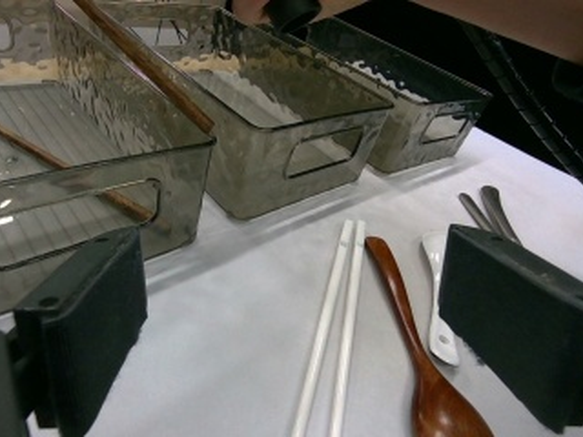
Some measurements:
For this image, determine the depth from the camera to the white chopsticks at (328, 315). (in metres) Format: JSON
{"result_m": 0.236}
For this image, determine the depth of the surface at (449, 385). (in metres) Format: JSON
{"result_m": 0.209}
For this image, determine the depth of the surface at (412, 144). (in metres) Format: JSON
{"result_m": 0.387}
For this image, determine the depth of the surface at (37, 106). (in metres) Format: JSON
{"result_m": 0.323}
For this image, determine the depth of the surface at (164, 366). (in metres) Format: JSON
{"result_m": 0.185}
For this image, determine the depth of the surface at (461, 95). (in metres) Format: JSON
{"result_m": 0.462}
